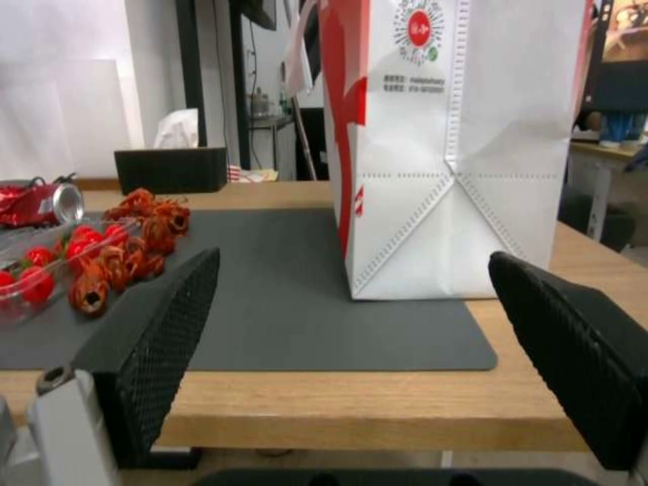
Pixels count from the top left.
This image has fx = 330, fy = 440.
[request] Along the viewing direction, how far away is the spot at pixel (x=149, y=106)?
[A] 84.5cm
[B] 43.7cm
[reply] [A]
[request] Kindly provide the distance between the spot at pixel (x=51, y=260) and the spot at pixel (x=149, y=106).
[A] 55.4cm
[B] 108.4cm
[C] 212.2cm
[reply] [A]
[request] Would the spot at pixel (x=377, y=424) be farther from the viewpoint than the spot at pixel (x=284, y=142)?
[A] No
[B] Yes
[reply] [A]
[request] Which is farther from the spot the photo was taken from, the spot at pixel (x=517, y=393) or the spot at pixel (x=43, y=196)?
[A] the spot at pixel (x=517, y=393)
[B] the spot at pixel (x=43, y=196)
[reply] [B]
